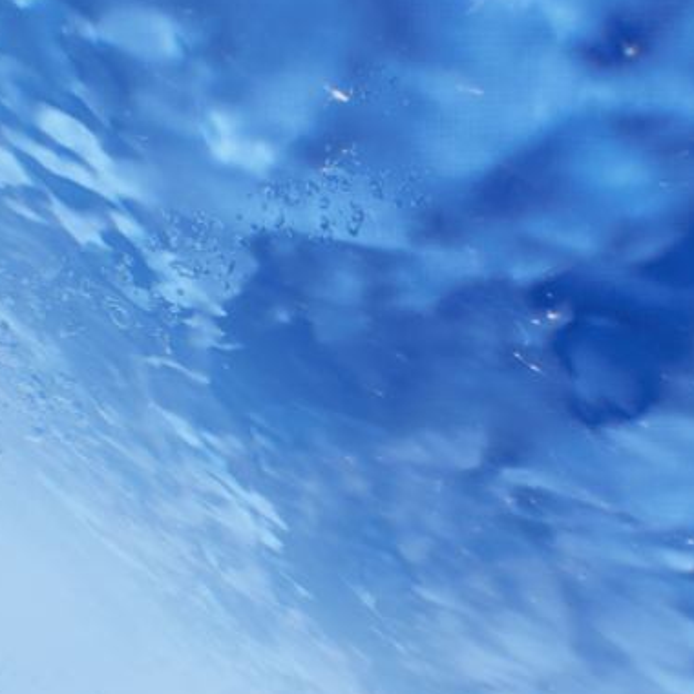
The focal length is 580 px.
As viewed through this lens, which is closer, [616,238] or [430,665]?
[616,238]

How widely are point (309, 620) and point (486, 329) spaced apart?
55.4ft

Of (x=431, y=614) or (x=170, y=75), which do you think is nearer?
(x=170, y=75)

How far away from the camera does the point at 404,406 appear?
10.9m

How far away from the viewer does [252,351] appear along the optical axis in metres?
13.1

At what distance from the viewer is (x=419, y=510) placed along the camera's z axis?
12648 mm

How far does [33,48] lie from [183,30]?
419 cm

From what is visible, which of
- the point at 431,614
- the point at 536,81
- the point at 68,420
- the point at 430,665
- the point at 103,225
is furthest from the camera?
the point at 68,420

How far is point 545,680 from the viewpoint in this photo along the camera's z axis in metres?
13.6

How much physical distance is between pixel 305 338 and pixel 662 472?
675 centimetres

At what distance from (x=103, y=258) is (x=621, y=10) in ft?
40.7

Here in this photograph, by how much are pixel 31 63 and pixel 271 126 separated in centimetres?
583

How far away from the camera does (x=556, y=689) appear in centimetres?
1349

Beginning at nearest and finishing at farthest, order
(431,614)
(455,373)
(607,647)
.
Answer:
(455,373) → (607,647) → (431,614)

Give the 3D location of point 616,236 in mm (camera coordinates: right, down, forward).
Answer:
(3201, -1286, 6793)

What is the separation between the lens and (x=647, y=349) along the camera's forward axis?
7286mm

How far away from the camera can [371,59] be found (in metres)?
7.58

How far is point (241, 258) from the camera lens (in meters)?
11.4

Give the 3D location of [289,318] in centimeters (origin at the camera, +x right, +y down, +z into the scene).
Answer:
(-107, -50, 1159)

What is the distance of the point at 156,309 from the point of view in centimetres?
1461

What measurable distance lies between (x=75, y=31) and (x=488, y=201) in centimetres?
781

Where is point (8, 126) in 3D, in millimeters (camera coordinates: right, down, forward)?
(-7268, -4686, 13875)

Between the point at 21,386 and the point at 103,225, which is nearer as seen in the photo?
the point at 103,225
